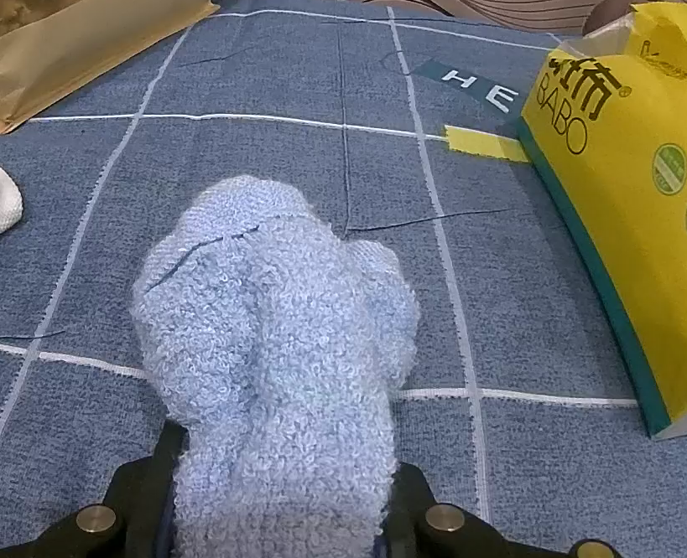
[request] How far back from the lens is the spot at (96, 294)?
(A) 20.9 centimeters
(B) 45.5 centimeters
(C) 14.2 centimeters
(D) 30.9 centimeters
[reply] C
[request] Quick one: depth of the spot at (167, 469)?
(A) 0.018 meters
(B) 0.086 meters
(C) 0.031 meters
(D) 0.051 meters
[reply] B
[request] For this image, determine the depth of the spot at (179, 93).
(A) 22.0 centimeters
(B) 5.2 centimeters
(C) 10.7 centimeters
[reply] A
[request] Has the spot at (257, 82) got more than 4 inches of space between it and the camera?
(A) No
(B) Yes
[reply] B
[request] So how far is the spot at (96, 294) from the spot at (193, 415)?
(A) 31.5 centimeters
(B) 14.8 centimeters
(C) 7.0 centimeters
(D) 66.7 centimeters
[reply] C
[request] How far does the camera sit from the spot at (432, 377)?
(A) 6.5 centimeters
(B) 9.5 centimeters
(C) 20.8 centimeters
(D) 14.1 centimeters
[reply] D
